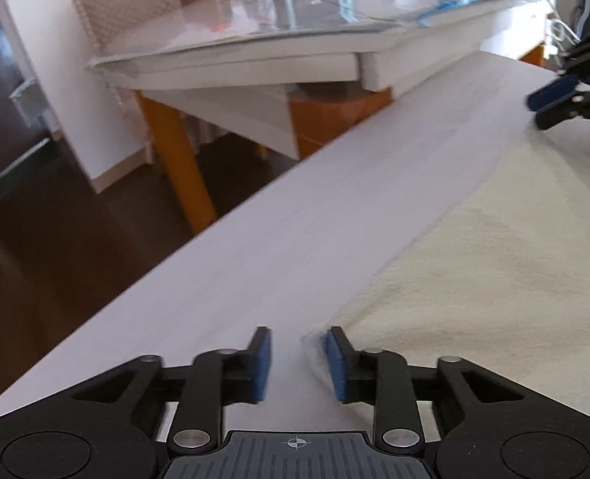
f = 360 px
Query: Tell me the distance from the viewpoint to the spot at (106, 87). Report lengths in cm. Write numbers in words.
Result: one hundred thirty-four centimetres
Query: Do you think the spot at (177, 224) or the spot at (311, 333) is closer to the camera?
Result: the spot at (311, 333)
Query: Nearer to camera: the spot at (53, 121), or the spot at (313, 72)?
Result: the spot at (313, 72)
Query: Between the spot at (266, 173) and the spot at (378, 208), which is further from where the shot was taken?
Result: the spot at (266, 173)
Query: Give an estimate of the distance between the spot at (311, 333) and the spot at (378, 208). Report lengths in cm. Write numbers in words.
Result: ten centimetres
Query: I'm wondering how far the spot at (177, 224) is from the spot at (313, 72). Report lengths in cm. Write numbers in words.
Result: one hundred eleven centimetres
